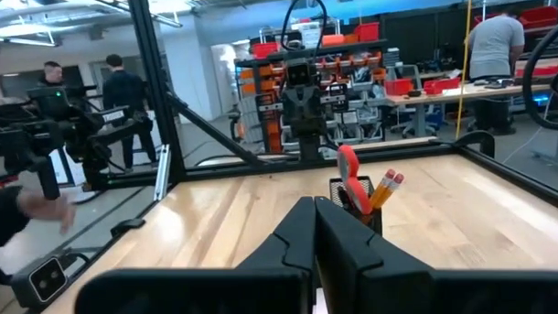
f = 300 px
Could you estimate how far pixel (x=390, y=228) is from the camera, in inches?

I'd estimate 17.5 inches.

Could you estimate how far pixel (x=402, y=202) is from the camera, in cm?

Depth: 51.3 centimetres.

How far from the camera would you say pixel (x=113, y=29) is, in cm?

I'd say 423.1 centimetres.

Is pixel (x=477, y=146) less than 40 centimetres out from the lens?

no

